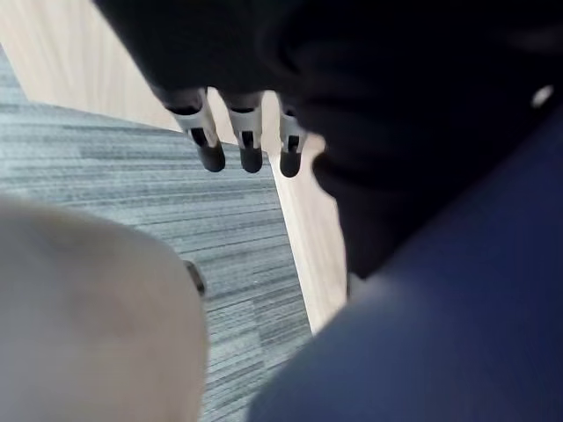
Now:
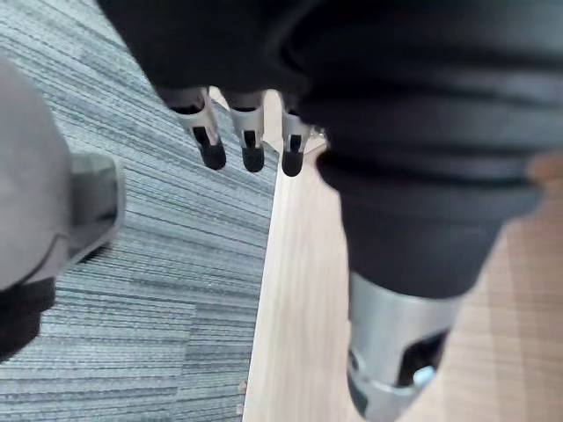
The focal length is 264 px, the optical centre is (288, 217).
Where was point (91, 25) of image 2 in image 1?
[74, 122]
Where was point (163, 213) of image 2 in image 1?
[198, 244]
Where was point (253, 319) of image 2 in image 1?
[299, 292]
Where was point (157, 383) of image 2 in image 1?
[249, 363]
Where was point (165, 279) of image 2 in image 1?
[222, 290]
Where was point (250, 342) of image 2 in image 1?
[303, 310]
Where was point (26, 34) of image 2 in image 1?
[35, 158]
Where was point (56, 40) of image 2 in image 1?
[57, 150]
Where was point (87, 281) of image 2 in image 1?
hidden
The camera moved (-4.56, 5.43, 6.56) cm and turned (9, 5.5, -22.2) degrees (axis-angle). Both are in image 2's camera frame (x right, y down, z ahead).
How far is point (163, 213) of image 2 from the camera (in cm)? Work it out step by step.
Same point in image 1: (198, 244)
Lens distortion: small
Without the rotation = (198, 244) rotated by (-9, -5.5, 22.2) degrees = (155, 244)
Parallax in y = 244 - 213 = 31 px
Pixels from centre = 244 - 217 = 27 px
Depth = (focal length * move down - pixels from centre * move ahead) / parallax = (264 * 5.43 - 27 * 6.56) / 31 = (1433.52 - 177.12) / 31 = 1256.4 / 31 = 40.5 cm
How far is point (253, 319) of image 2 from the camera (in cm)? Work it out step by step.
Same point in image 1: (299, 292)
Lens distortion: small
Without the rotation = (299, 292) rotated by (-9, -5.5, 22.2) degrees = (235, 332)
Parallax in x = 235 - 253 = -18 px
Pixels from centre = 235 - 288 = -53 px
Depth = (focal length * move right - pixels from centre * move ahead) / parallax = (264 * (-4.56) - (-53) * 6.56) / (-18) = (-1203.84 - (-347.68)) / (-18) = -856.16 / (-18) = 47.6 cm
